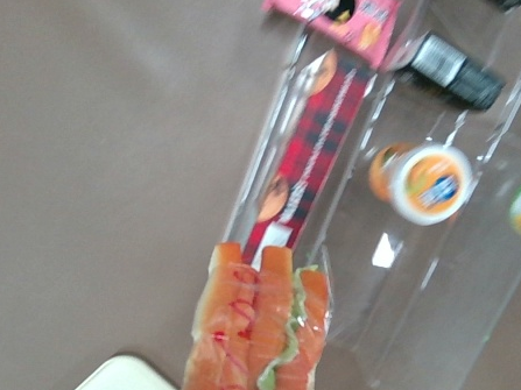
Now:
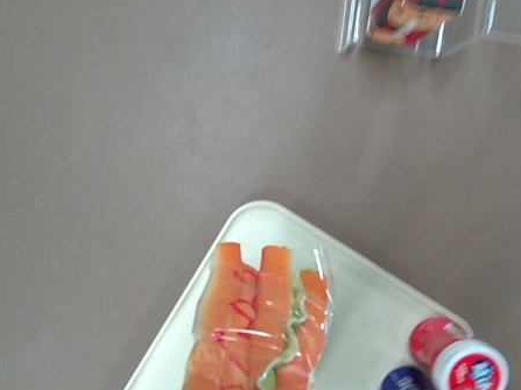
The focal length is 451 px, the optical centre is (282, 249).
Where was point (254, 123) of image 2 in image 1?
[137, 302]
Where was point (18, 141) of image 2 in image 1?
out of view
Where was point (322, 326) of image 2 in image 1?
moved
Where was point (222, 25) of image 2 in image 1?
[126, 231]
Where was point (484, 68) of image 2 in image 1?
hidden
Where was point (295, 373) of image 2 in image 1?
moved
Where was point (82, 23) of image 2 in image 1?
[20, 206]
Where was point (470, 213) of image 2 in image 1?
out of view
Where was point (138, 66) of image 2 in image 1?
[57, 245]
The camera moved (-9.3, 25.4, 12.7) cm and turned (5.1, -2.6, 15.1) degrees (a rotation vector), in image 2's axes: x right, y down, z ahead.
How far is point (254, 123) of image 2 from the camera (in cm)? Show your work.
In image 1: (137, 302)
Lens distortion: small
Corrected for the turn = (137, 302) rotated by (-5.1, 2.6, -15.1) degrees = (181, 376)
Shift in y = 376 − 123 = 253 px
Pixels from centre = 376 − 249 = 127 px
Depth = (focal length × move down − pixels from centre × move ahead) / shift = (451 × 25.4 − 127 × 12.7) / 253 = (11455.4 − 1612.9) / 253 = 9842.5 / 253 = 38.9 cm
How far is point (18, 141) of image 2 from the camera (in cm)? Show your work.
In image 1: out of view, so can't triangulate
Depth by eye ≈ 37.7 cm
